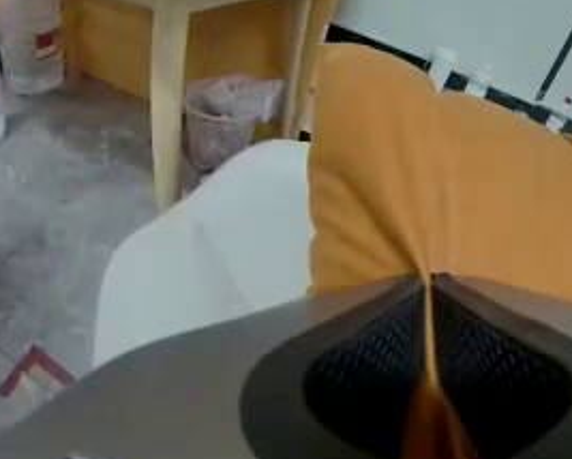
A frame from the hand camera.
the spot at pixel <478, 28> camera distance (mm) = 885
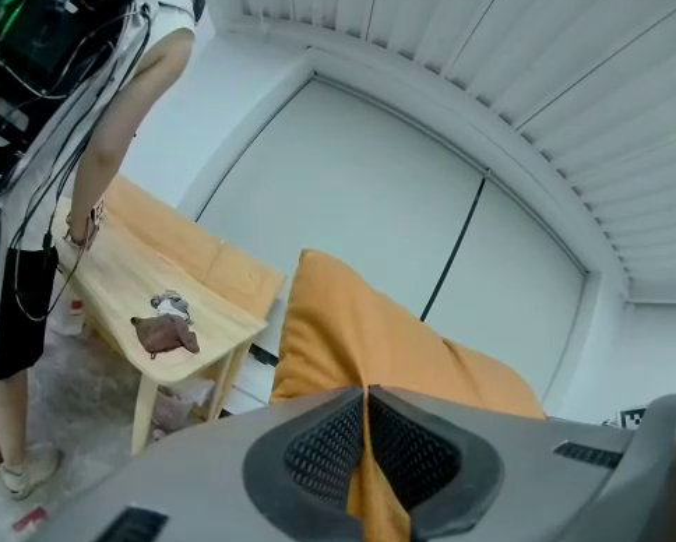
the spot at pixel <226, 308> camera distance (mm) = 972
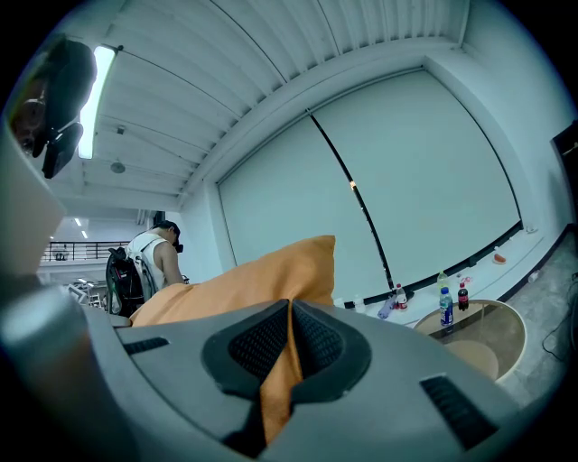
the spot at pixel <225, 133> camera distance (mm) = 1557
